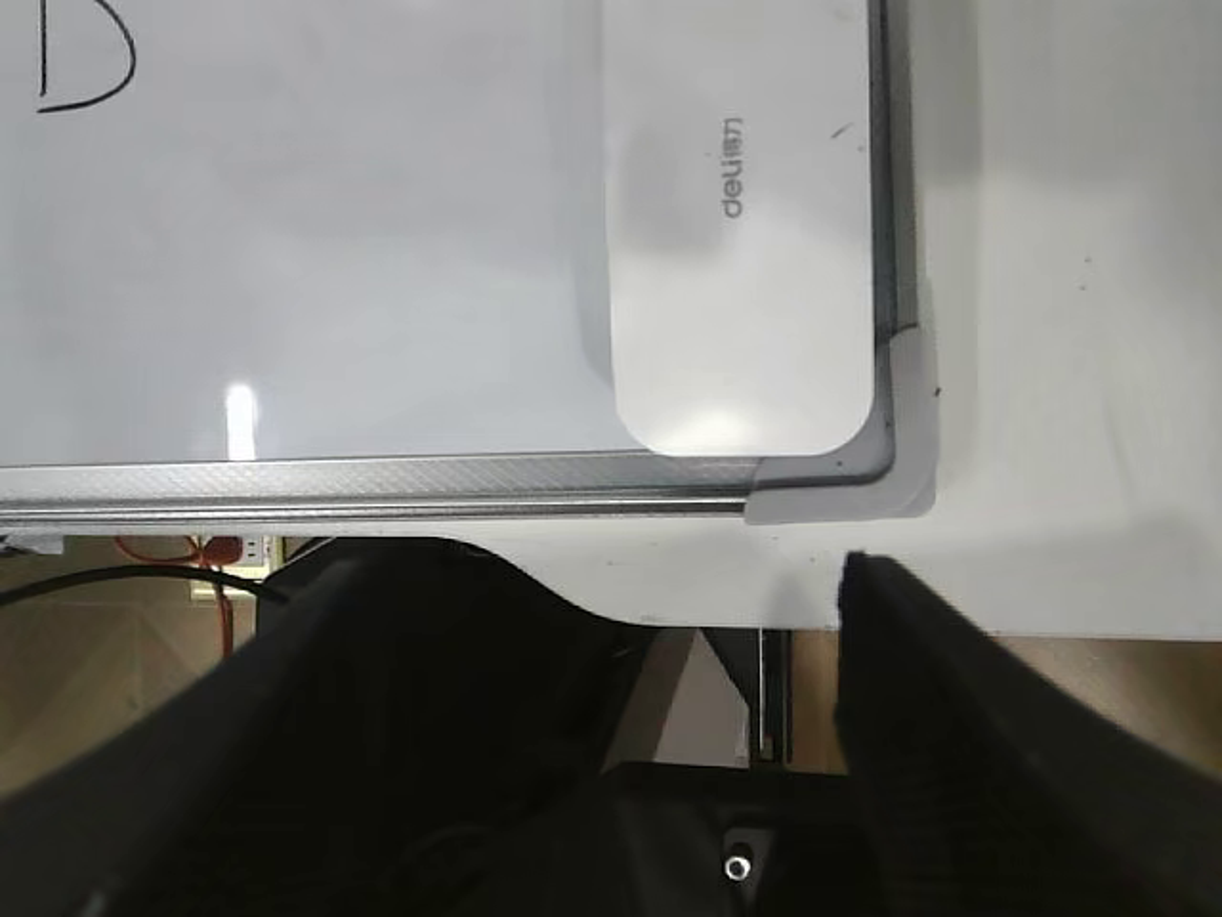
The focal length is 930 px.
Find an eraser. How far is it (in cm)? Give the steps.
Pixel: (745, 251)
Opposite edges: (605, 229), (871, 226)
Span in pixels = sqrt((871 - 605)^2 + (229 - 226)^2) = 266 px
True span ≈ 6.1 cm
Depth = focal length * true span / span in pixels = 930 * 6.1 / 266 = 21.3 cm
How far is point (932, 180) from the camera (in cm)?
24.8
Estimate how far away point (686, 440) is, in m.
0.226
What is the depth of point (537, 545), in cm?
27.3
